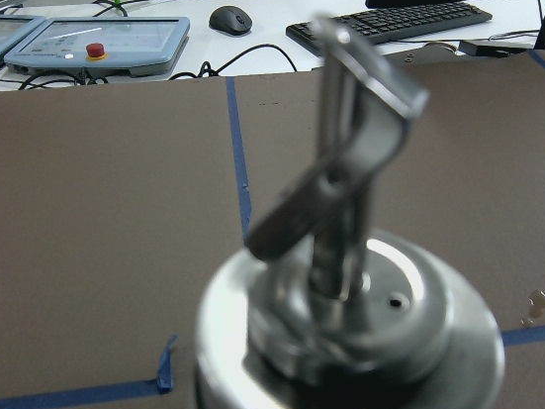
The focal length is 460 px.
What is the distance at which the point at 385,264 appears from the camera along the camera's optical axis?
15.5 cm

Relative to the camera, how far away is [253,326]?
0.468ft

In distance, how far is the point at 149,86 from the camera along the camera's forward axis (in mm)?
553

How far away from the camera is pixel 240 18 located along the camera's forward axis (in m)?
0.971

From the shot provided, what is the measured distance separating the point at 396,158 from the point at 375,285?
0.304 m

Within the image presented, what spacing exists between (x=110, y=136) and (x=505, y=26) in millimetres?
901

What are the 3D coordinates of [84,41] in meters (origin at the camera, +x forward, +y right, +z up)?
(0.862, -0.352, 0.306)

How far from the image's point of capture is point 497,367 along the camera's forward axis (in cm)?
14.0

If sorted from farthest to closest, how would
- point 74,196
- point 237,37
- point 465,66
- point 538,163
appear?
point 237,37, point 465,66, point 538,163, point 74,196

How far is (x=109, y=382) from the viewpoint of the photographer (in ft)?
0.858

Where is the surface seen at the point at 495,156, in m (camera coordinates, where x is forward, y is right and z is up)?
(0.434, 0.212, 0.045)

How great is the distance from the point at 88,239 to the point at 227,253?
110 mm

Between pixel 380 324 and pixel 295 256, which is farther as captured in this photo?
pixel 295 256

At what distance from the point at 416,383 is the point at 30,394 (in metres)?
0.224

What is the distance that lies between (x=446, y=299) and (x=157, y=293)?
0.215 meters

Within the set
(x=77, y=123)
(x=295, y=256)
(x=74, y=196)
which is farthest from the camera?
(x=77, y=123)

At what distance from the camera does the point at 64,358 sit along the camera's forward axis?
273 millimetres

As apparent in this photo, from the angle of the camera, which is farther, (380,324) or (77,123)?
(77,123)

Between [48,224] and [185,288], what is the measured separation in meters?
0.136

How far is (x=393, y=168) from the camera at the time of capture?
0.419m

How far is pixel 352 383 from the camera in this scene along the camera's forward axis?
12.9 cm

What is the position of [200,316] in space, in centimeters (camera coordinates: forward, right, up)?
(15.2, -2.4, -3.7)

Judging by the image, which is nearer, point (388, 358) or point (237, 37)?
point (388, 358)
